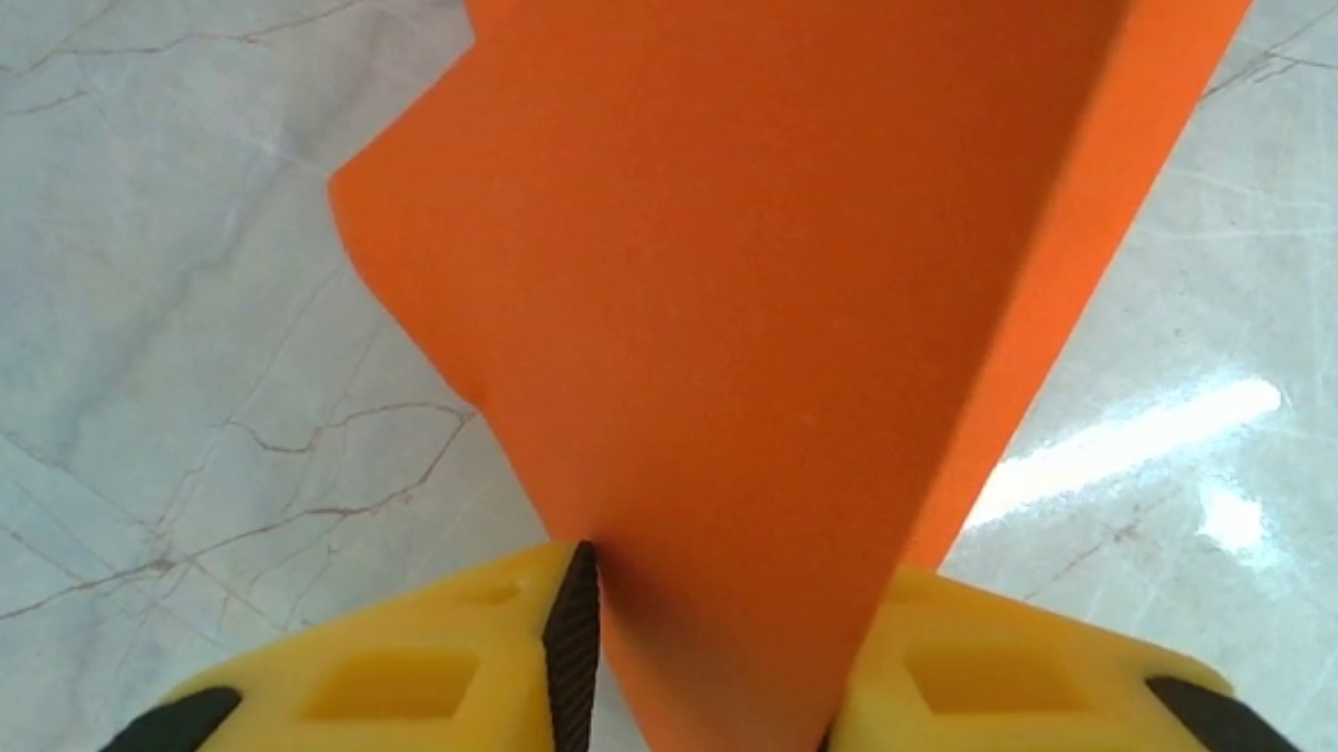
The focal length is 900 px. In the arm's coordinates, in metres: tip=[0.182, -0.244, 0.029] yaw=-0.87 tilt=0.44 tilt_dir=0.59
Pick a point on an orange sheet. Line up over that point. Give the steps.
Orange sheet: at (599, 212)
Where the gripper would land: (688, 591)
Error right in the picture ≈ -0.008 m
Error up in the picture ≈ 0.038 m
Picture right, in the arm's axes = (cos(yaw), sin(yaw)) = (cos(-0.87), sin(-0.87)) = (0.645, -0.764)
Picture up, in the arm's axes = (-sin(yaw), cos(yaw)) = (0.764, 0.645)
Move = error right * picture right + error up * picture up = -0.008 * (0.645, -0.764) + 0.038 * (0.764, 0.645) = (0.024, 0.031) m
New position = tip + move = (0.182, -0.244) + (0.024, 0.031) = (0.206, -0.213) m
Length of the move = sqrt(0.024^2 + 0.031^2) = 0.039 m
Lined up already (within 0.02 m)? 0.039 >= 0.02, so no
